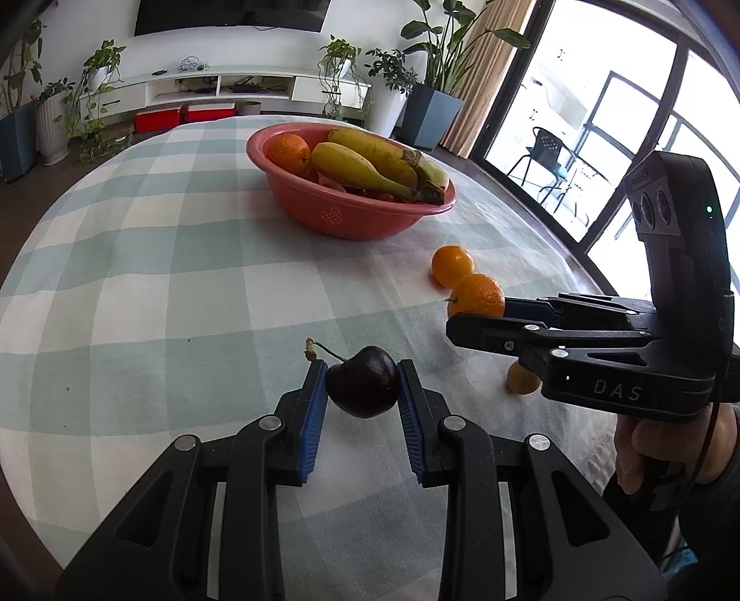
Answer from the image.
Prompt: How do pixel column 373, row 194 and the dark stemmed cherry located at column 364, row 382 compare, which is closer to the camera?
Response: The dark stemmed cherry located at column 364, row 382.

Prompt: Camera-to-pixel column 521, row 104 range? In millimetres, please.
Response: 2042 millimeters.

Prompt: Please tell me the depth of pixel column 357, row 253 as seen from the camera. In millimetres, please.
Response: 233 millimeters.

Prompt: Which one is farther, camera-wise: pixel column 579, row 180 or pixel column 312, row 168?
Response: Pixel column 579, row 180.

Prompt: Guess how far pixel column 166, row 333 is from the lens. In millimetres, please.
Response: 138 millimeters.

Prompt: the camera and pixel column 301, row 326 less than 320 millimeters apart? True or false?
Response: True.

